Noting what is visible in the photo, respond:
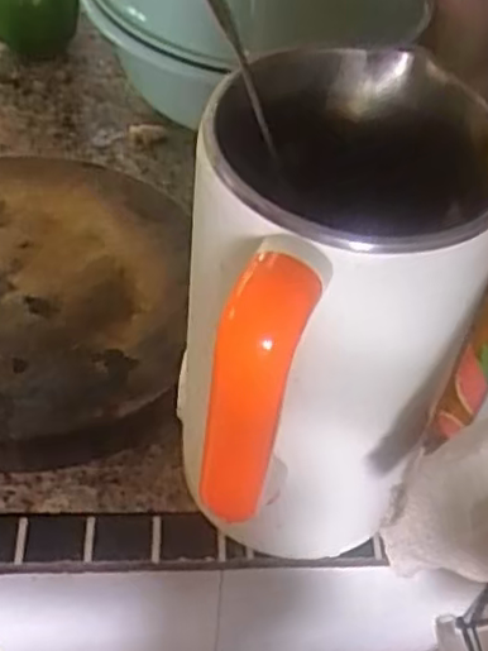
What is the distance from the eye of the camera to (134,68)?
2.544 ft

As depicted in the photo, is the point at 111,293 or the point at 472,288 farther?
the point at 111,293

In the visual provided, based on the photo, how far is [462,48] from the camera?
2.681 feet

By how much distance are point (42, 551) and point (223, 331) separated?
0.843ft

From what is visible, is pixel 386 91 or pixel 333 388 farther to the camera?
pixel 386 91

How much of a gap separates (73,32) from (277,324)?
599mm

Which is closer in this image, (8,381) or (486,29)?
(8,381)

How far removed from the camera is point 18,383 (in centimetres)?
52.7

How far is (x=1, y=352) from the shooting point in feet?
1.775

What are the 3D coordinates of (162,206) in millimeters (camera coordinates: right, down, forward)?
(-61, -89, 634)

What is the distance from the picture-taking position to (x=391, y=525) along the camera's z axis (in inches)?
14.44

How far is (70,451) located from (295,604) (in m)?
0.187

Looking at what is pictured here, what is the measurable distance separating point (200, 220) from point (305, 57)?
9.5 cm

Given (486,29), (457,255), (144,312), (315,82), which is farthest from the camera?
(486,29)

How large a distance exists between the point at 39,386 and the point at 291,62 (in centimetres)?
26.0

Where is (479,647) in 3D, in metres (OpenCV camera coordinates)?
(0.136, 0.187, 0.454)

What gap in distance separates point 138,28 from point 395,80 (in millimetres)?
376

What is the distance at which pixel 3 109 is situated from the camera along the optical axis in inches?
30.24

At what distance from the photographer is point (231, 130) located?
40.4cm

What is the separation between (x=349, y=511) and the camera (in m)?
0.462

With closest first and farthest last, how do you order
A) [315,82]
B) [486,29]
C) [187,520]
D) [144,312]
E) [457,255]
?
[457,255], [315,82], [187,520], [144,312], [486,29]

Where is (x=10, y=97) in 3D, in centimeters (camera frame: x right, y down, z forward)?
(-21.1, -20.5, 77.7)

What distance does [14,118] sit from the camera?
2.489ft
